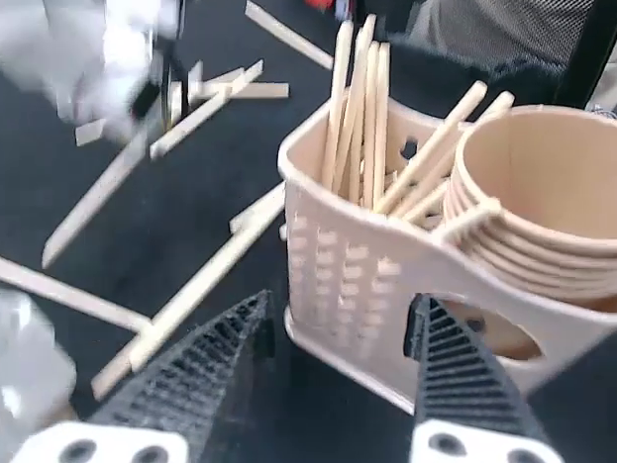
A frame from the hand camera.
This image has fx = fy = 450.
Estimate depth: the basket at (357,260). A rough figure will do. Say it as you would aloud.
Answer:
twenty centimetres
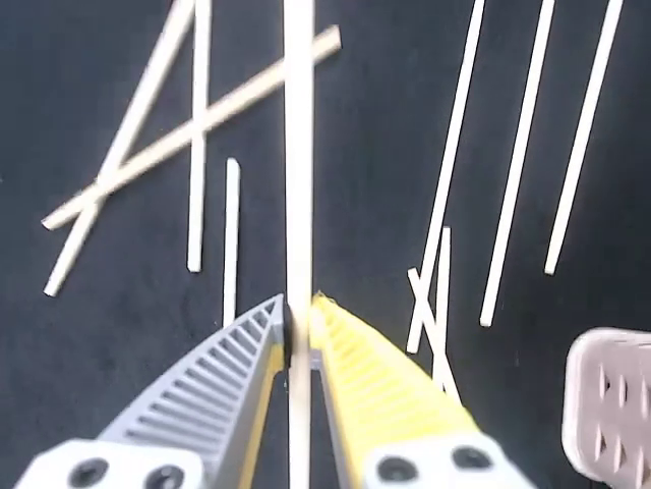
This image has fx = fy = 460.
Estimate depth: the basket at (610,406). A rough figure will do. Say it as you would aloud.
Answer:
twenty centimetres
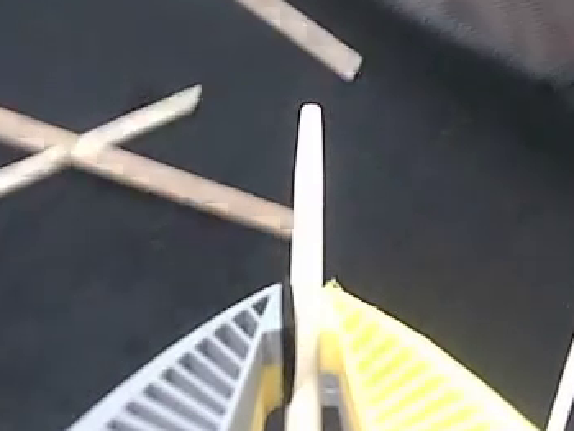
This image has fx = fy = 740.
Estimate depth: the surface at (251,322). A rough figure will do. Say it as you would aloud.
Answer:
thirteen centimetres
